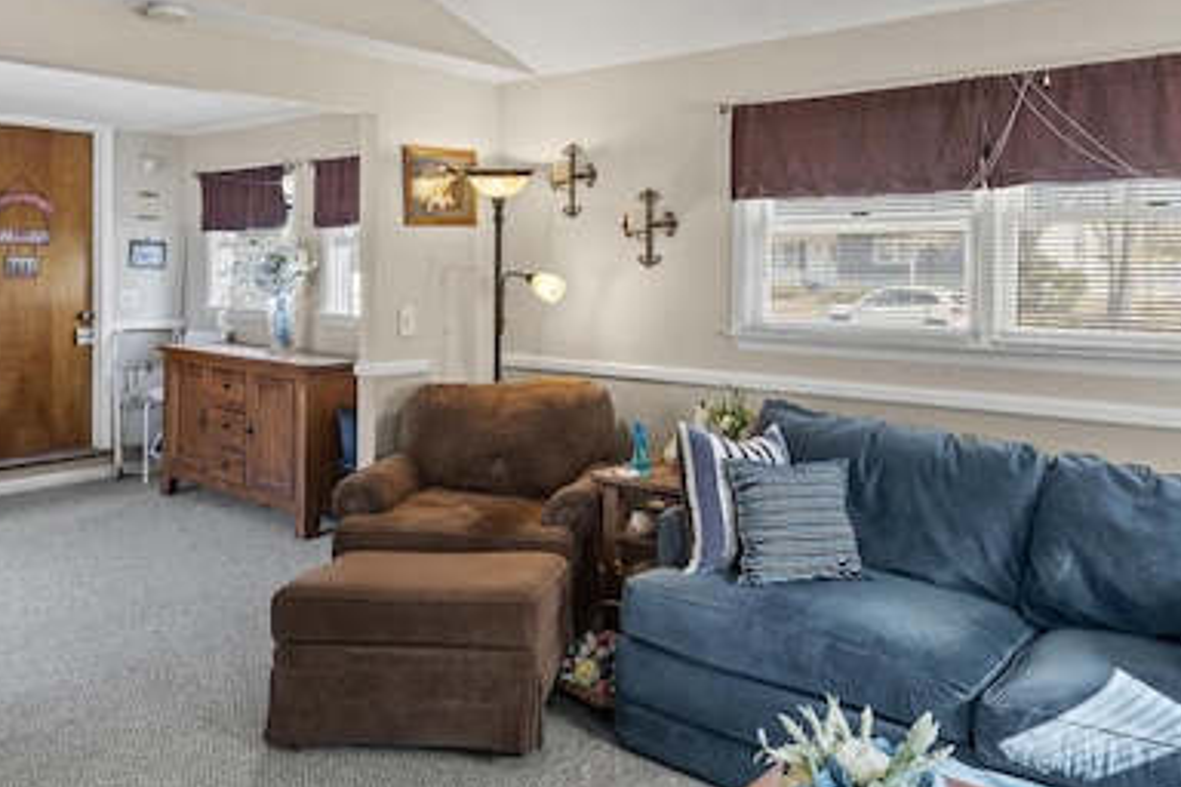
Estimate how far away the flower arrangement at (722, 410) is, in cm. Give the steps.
Edge pixels: (695, 414), (757, 414)
True span: about 24.0 cm
Span in pixels = 757 - 695 = 62 px
Focal length: about 950 px
Distance = focal length * true span / span in pixels = 950 * 24.0 / 62 = 367.7 cm
